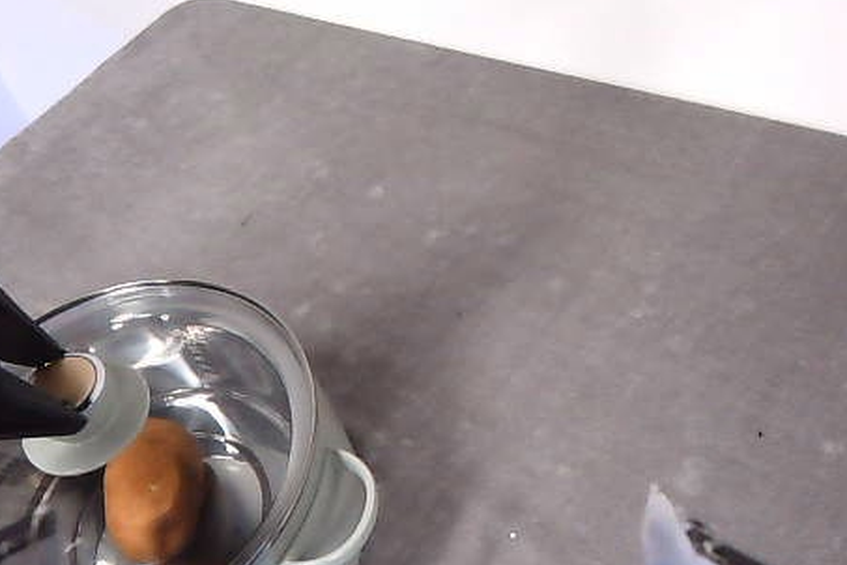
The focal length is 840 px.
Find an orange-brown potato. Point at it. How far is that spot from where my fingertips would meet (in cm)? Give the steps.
Where the fingertips would meet: pixel (359, 532), depth ≈ 13.4 cm
Orange-brown potato: pixel (156, 491), depth ≈ 47.9 cm
Ahead = object depth − fingertip depth = 47.9 − 13.4 = 34.5 cm
Right of the fingertips ≈ -11.6 cm
Down from the fingertips ≈ 4.3 cm
Straight-line distance = √(ahead² + right² + down²) = √(34.5² + (-11.6)² + 4.3²) = 36.7 cm
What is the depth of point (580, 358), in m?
0.590
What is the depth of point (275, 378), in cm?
49.7
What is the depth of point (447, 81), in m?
0.805
